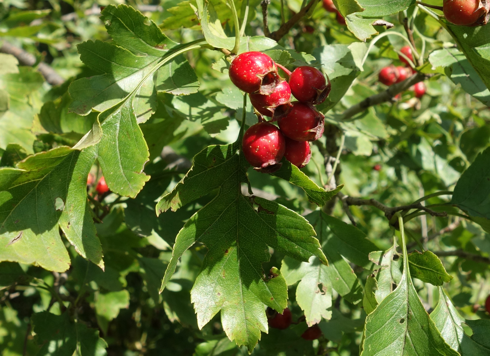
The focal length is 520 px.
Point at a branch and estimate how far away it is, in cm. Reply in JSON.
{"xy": [383, 95], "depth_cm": 24.2}
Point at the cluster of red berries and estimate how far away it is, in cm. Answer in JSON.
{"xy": [280, 110], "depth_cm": 14.2}
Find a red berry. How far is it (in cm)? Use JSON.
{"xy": [264, 147], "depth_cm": 14.2}
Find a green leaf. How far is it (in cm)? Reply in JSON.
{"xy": [235, 243], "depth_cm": 16.0}
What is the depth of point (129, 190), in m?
0.145
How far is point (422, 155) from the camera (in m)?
0.290
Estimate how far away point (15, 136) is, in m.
0.238
